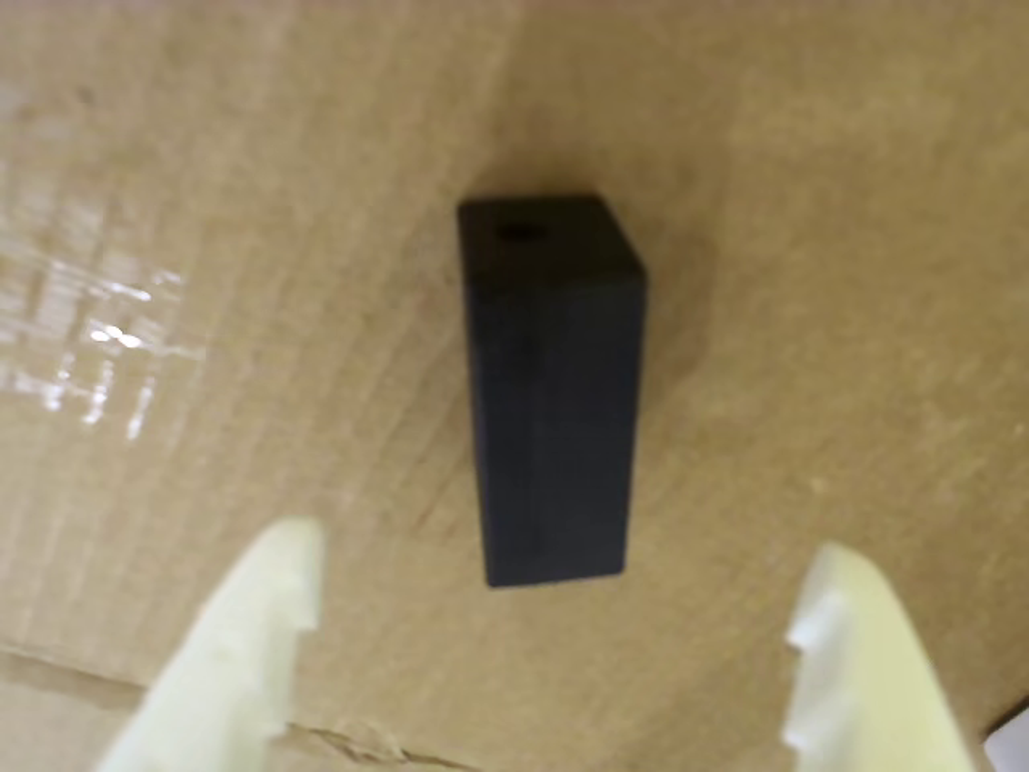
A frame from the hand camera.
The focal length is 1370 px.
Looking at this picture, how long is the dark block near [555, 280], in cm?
3.7 cm
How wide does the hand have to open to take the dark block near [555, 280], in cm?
1.4 cm
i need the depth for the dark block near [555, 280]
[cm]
10.9 cm
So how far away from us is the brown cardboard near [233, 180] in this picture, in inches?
4.9 in
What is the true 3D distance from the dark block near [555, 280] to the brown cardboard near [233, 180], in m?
0.035 m
